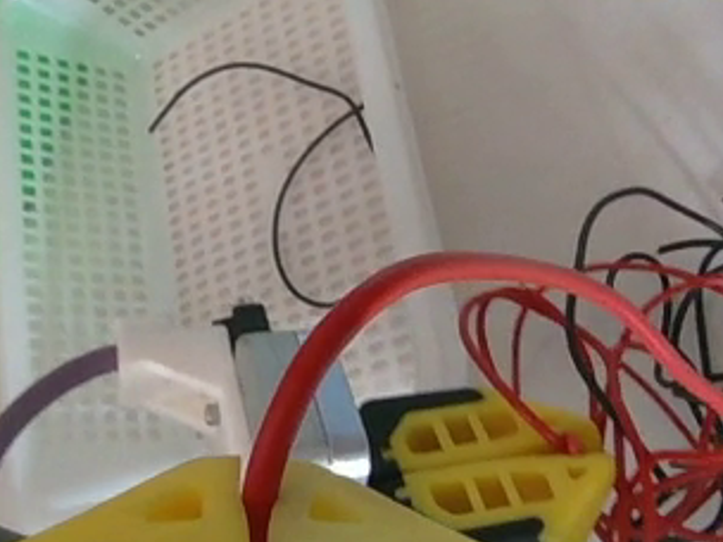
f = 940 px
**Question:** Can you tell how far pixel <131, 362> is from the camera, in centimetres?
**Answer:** 23.0

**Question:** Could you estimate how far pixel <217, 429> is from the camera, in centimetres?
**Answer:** 22.5

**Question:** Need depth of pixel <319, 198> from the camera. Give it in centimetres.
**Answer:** 52.2

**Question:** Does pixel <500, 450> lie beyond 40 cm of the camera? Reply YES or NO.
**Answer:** NO

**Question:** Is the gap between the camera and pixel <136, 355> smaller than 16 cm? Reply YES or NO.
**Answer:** NO

